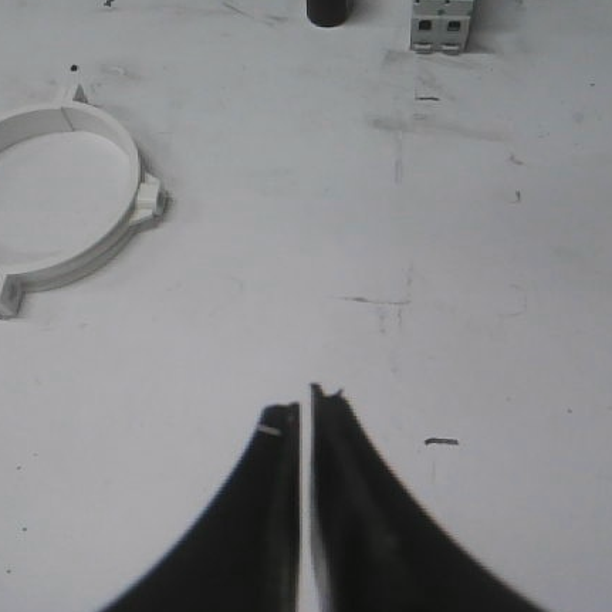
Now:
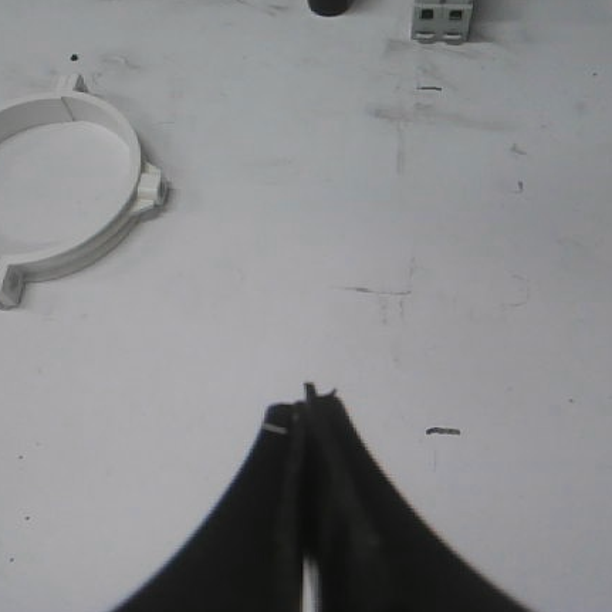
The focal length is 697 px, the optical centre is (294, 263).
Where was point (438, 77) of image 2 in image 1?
[436, 87]
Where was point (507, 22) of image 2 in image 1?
[505, 32]
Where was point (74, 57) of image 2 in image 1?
[74, 68]
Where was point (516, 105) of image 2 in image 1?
[513, 116]
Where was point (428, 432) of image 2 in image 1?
[426, 442]
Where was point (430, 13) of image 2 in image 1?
[428, 24]
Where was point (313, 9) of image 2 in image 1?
[311, 20]
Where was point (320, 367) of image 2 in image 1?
[318, 377]
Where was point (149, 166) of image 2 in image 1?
[148, 177]
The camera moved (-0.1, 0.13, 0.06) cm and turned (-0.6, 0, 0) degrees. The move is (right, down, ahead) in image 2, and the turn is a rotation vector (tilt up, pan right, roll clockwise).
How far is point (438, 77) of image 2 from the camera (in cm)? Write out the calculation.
Same point in image 1: (436, 87)
Lens distortion: small
Corrected for the turn = (436, 87) rotated by (0.6, 0, 0) degrees = (436, 79)
Parallax in x = 436 - 438 = -2 px, too small to triangulate
Estimated depth: about 43.8 cm
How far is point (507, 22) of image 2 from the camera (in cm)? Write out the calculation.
Same point in image 1: (505, 32)
Lens distortion: small
Corrected for the turn = (505, 32) rotated by (0.6, 0, 0) degrees = (506, 24)
Parallax in y = 24 - 22 = 2 px, too small to triangulate
Estimated depth: about 45.7 cm
